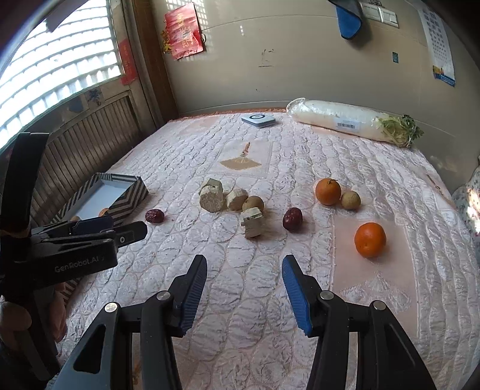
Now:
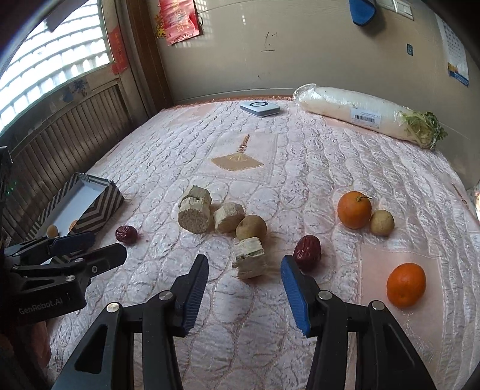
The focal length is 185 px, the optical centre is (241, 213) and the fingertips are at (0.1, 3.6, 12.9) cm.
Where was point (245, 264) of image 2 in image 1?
[249, 224]
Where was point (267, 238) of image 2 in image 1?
[264, 213]
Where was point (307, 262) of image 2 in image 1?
[292, 223]
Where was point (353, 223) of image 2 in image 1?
[327, 200]
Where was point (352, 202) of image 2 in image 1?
[325, 185]
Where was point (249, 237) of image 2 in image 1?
[252, 207]
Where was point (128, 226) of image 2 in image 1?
[157, 209]
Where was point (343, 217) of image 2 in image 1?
[319, 196]
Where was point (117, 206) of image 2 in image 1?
[142, 197]
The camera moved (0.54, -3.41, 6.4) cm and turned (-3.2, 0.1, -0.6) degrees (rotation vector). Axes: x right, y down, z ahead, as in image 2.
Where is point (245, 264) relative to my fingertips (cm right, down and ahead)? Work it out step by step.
Match in image 1: (249, 224)
Lens distortion: small
With the camera's turn undone = (249, 224) rotated by (3.2, -0.1, 0.6) degrees = (249, 214)
Parallax in y = 214 - 264 = -50 px
Pixels from centre = 214 - 213 = 1 px
Depth = (focal length * move down - pixels from centre * move ahead) / parallax = (185 * (-3.41) - 1 * 6.4) / (-50) = (-630.85 - 6.4) / (-50) = -637.25 / (-50) = 12.7 cm
Right of the camera = (x - centre x) * depth / focal length = (245 - 241) * 12.7 / 185 = 0.3 cm
Down from the camera = (y - centre y) * depth / focal length = (264 - 213) * 12.7 / 185 = 3.5 cm
From the fingertips = (right, down, depth) - fingertips = (0.3, 3.5, 12.7) - (0.1, 3.6, 12.9) = (0.2, -0.1, -0.2) cm
Between the fingers? yes
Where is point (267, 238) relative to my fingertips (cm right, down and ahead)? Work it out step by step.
Match in image 1: (264, 213)
Lens distortion: small
With the camera's turn undone = (264, 213) rotated by (3.2, -0.1, 0.6) degrees = (264, 203)
Parallax in y = 203 - 238 = -35 px
Pixels from centre = 203 - 213 = -10 px
Depth = (focal length * move down - pixels from centre * move ahead) / parallax = (185 * (-3.41) - (-10) * 6.4) / (-35) = (-630.85 - (-64)) / (-35) = -566.85 / (-35) = 16.2 cm
Right of the camera = (x - centre x) * depth / focal length = (267 - 241) * 16.2 / 185 = 2.3 cm
Down from the camera = (y - centre y) * depth / focal length = (238 - 213) * 16.2 / 185 = 2.2 cm
From the fingertips = (right, down, depth) - fingertips = (2.3, 2.2, 16.2) - (0.1, 3.6, 12.9) = (2.2, -1.4, 3.3) cm
Between the fingers? no
